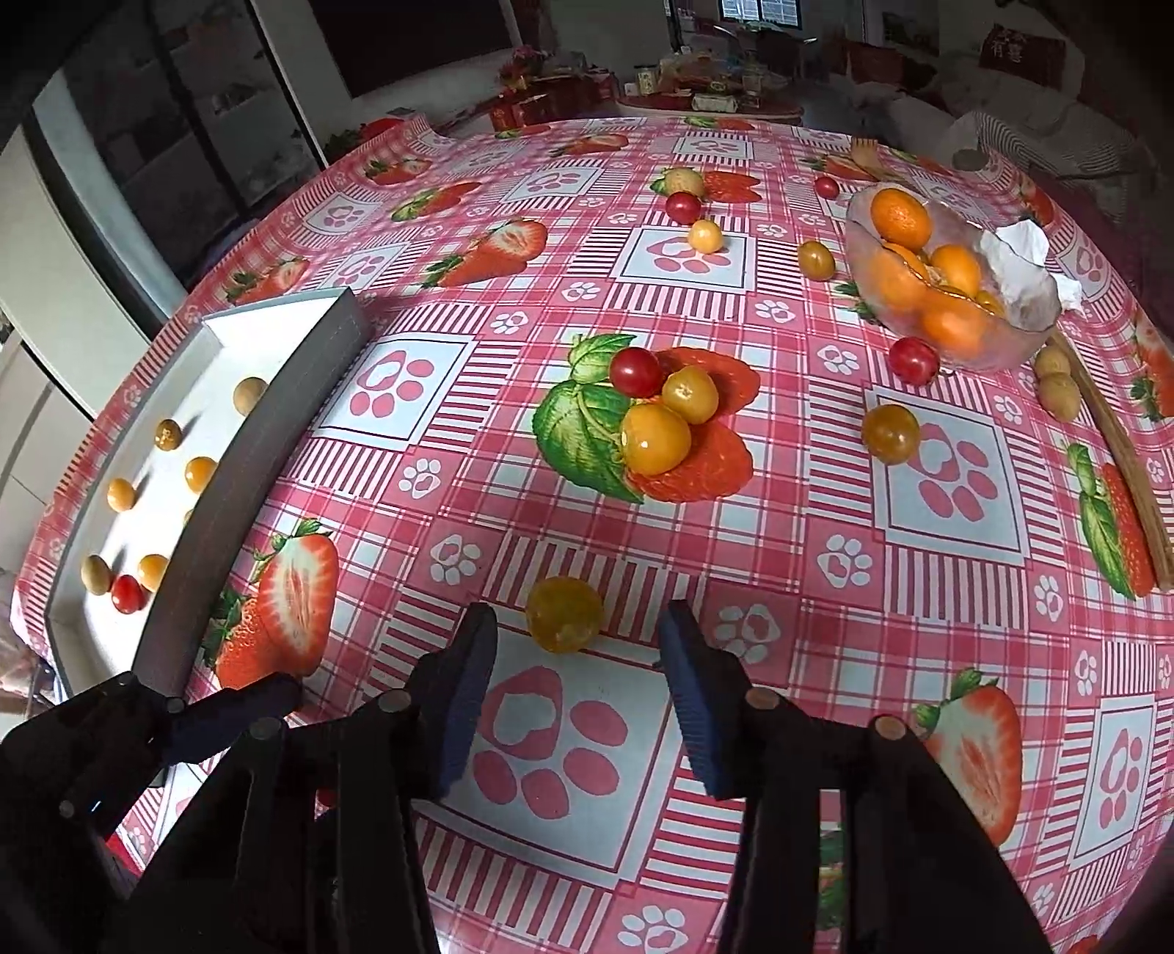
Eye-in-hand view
Seen from the wrist camera, is moving the tray at pixel (243, 470) toward the yellow tomato at pixel (563, 613) a move to the right or to the left? -> right
Please say whether the yellow tomato at pixel (563, 613) is narrow enough for gripper fingers that open to 2 inches. Answer yes or no. -> yes
